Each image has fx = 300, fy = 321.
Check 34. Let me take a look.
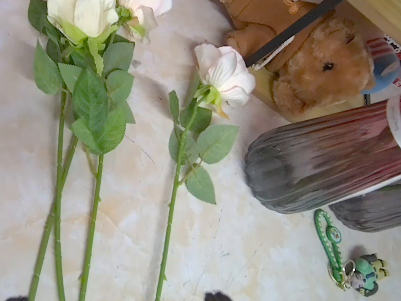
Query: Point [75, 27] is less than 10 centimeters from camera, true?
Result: No.
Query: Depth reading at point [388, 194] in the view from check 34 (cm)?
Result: 46.6
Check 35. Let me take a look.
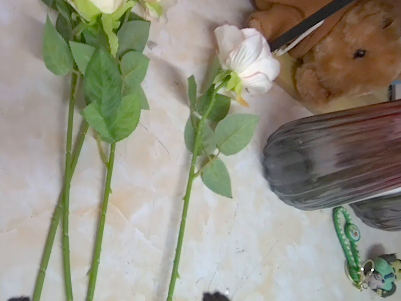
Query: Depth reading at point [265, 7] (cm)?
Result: 45.8
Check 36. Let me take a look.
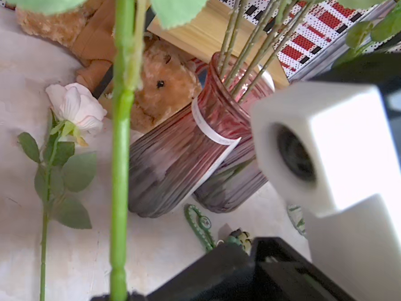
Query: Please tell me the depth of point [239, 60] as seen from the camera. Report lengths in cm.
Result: 31.3
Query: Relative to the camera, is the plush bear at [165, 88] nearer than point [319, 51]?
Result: Yes.
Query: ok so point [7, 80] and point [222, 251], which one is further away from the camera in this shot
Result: point [7, 80]
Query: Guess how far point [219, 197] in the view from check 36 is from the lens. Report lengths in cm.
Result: 51.5
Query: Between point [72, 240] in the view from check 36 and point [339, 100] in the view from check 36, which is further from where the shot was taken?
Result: point [72, 240] in the view from check 36
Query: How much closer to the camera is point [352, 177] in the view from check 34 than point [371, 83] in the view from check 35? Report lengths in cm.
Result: 8.5
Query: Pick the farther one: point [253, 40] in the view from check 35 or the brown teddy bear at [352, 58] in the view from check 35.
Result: brown teddy bear at [352, 58] in the view from check 35
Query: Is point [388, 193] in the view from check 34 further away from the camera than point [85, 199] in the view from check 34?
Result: Yes.
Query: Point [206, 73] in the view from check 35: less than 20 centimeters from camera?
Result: No.
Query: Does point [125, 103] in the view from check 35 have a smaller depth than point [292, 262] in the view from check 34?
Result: Yes.
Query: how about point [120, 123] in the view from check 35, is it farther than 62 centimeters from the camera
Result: No.
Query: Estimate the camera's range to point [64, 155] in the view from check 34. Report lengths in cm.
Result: 29.0
